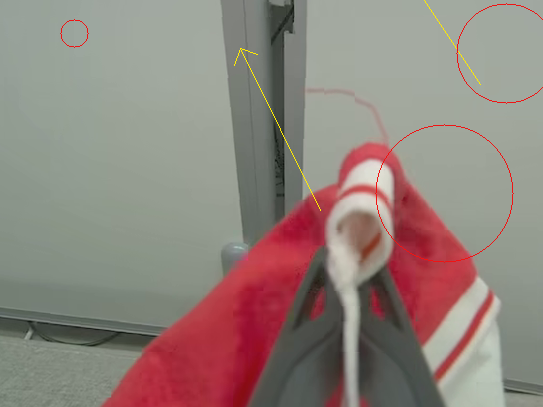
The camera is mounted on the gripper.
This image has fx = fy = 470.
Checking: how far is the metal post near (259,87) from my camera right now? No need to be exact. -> 41 cm.
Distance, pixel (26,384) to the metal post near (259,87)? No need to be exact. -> 27 cm.
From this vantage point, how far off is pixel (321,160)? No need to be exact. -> 42 cm.
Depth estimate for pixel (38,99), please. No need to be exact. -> 46 cm.
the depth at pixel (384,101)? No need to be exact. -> 38 cm.
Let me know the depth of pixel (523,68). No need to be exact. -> 33 cm.
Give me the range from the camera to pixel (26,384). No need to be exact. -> 27 cm.
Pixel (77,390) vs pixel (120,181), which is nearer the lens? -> Pixel (77,390).
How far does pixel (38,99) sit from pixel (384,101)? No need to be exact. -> 31 cm.
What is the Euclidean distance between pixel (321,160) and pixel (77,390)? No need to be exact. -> 26 cm.
